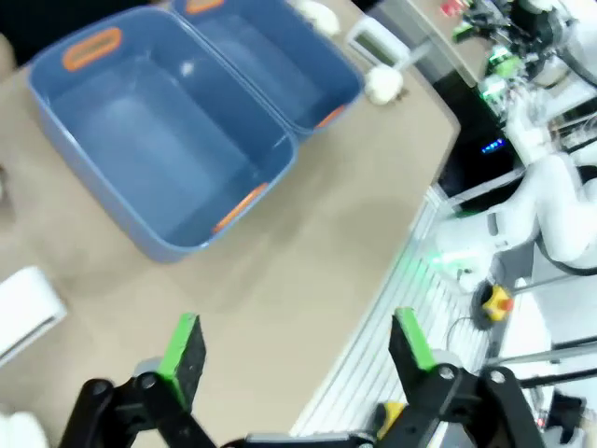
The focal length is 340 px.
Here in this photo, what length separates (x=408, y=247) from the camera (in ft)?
2.562

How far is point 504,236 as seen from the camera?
666 mm

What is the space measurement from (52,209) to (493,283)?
110.0 centimetres

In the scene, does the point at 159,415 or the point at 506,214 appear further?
the point at 506,214

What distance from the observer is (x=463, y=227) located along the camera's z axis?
0.795 metres

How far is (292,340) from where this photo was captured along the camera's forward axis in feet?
1.338

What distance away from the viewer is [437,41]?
1.388 metres

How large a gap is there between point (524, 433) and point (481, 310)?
944 mm

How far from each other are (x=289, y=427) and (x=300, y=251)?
0.758ft

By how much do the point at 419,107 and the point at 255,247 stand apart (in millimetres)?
575

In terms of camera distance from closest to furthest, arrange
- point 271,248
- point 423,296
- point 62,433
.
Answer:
point 62,433, point 271,248, point 423,296

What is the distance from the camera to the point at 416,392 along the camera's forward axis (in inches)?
3.42

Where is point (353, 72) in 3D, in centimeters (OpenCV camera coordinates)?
(8.6, -24.6, 48.9)

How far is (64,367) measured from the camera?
0.262m

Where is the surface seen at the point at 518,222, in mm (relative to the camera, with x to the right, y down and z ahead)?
(482, -14, 634)

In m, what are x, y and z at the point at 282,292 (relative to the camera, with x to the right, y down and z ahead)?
(-0.020, 0.080, 0.421)

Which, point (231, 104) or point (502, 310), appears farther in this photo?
point (502, 310)

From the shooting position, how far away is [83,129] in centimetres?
33.5

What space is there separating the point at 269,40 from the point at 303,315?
1.477ft

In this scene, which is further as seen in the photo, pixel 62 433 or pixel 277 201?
pixel 277 201

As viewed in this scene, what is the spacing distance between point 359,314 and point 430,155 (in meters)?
0.422

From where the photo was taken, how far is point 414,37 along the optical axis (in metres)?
2.516

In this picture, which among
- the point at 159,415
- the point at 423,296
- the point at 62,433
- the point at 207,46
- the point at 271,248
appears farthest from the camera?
the point at 423,296
